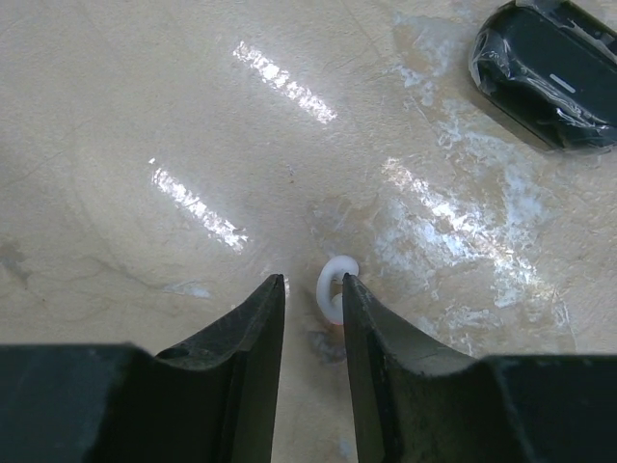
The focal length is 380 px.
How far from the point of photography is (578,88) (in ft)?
0.413

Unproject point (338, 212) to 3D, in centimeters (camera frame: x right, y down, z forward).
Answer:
(1.0, -1.1, 16.3)

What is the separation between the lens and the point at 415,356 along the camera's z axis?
7.1cm

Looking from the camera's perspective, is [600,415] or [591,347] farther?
[591,347]

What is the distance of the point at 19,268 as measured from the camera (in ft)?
0.608

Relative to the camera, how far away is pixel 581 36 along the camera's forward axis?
0.409 ft

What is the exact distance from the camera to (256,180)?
0.167m

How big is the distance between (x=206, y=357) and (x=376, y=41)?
0.467 ft

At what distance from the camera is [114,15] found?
17.0 centimetres

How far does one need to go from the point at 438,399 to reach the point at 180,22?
7.23 inches

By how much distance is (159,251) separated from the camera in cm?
17.5

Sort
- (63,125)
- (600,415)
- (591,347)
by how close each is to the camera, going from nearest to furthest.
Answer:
(600,415) < (591,347) < (63,125)

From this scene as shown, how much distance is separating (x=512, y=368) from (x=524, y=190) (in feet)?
0.464

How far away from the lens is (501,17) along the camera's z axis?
13.2 cm

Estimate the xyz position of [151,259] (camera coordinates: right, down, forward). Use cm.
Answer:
(-7.7, 1.0, 17.6)

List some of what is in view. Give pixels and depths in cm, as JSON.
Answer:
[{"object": "black case", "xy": [544, 71], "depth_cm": 12.7}]

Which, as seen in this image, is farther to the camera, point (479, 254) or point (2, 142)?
point (2, 142)

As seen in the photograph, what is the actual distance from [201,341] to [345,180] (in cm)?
10.1
